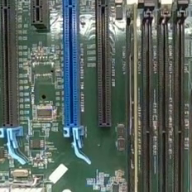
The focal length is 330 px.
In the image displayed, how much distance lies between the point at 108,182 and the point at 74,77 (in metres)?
0.073

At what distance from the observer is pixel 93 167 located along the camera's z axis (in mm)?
215

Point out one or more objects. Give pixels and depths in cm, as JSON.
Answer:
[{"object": "motherboard", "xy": [54, 87], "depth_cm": 21.9}]

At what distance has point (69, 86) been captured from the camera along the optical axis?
21.3 centimetres

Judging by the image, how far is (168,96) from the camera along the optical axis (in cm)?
21.2

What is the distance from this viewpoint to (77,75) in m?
0.213

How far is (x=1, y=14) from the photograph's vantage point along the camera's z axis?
0.217 m

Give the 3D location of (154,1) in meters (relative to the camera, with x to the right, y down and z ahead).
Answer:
(0.035, -0.056, 0.199)

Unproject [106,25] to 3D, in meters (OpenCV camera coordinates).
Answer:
(0.007, -0.044, 0.212)

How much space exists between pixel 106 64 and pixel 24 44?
5.6 cm

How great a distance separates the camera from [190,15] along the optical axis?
216mm

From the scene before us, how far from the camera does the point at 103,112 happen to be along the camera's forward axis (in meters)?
0.211

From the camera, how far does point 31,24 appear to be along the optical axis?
222 millimetres

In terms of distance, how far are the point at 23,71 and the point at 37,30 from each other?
0.029m

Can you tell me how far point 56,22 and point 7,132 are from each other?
78 millimetres
